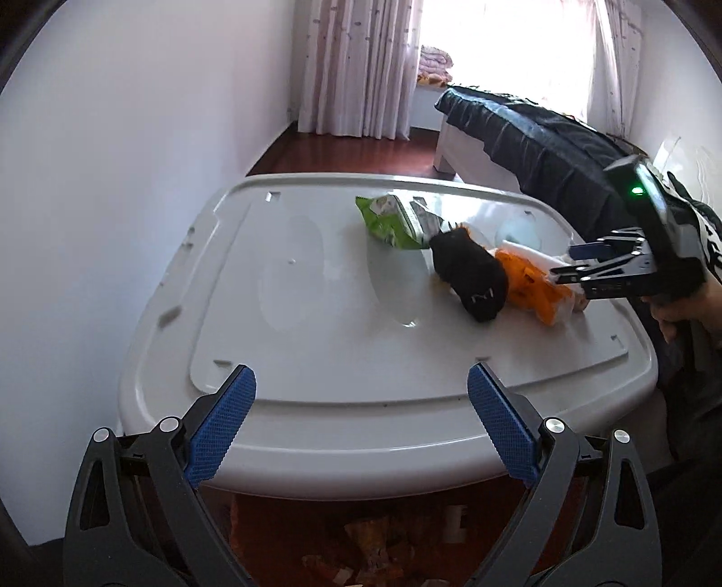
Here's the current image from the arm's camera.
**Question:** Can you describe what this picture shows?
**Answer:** A gripper faces a glossy white surface holding a green packet, a black item and something orange, while a hand holds another device at the right.

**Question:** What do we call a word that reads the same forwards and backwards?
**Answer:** A word that reads the same in both directions is called a palindrome.

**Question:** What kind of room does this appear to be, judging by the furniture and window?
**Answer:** It looks like a bedroom, with a bed beside a curtained window.

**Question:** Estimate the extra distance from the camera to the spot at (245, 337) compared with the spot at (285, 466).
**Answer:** Approx. 0.072 m

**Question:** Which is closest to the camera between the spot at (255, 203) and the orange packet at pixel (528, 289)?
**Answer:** The orange packet at pixel (528, 289)

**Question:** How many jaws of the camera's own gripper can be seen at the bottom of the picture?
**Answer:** Two jaws

